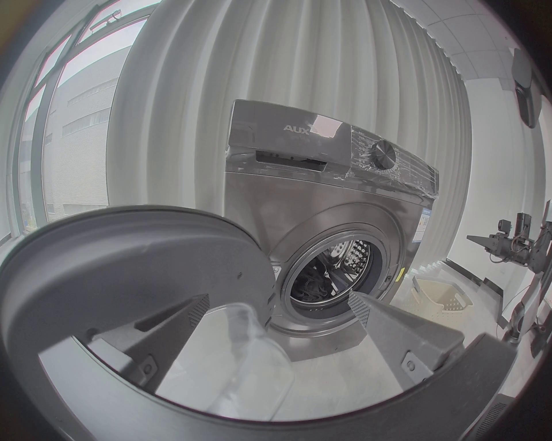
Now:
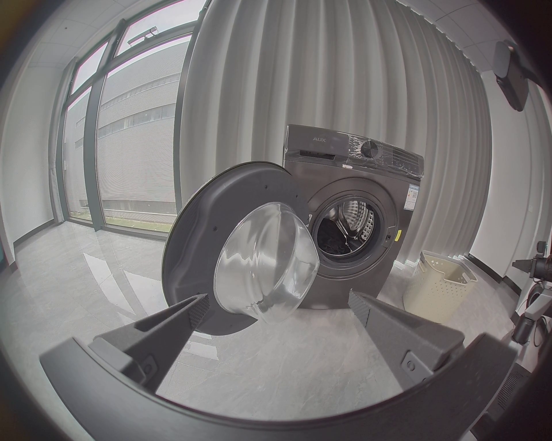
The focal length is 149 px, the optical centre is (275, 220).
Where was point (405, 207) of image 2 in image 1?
[414, 239]
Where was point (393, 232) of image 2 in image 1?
[395, 272]
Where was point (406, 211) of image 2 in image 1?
[414, 244]
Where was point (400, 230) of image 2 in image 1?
[404, 268]
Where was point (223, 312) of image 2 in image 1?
out of view
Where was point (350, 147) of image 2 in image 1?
[354, 150]
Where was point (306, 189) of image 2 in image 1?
[271, 227]
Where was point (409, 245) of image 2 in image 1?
hidden
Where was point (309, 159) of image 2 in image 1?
[277, 169]
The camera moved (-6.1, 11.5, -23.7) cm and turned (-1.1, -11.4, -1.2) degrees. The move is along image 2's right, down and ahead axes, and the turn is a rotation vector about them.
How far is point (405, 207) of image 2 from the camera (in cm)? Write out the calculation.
Same point in image 1: (414, 239)
Lens distortion: too large to triangulate
Estimated depth ~ 49.9 cm
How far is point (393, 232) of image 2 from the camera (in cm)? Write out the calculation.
Same point in image 1: (395, 272)
Lens distortion: too large to triangulate
Estimated depth ~ 54.5 cm
